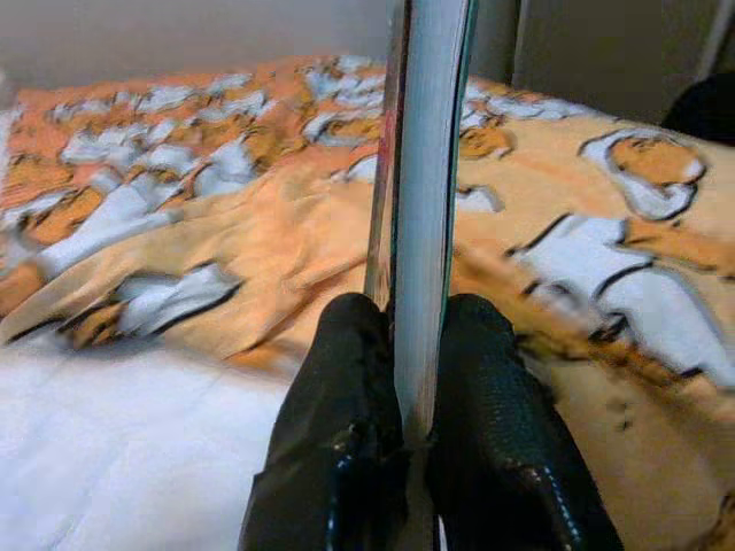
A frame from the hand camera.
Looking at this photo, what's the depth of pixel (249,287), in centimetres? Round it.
38 cm.

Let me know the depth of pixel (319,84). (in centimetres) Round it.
100 cm.

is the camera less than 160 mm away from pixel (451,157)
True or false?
True.

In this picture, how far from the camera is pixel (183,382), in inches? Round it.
14 in.

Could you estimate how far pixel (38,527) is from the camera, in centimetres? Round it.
28 cm.

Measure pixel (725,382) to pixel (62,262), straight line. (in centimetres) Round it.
48 cm.

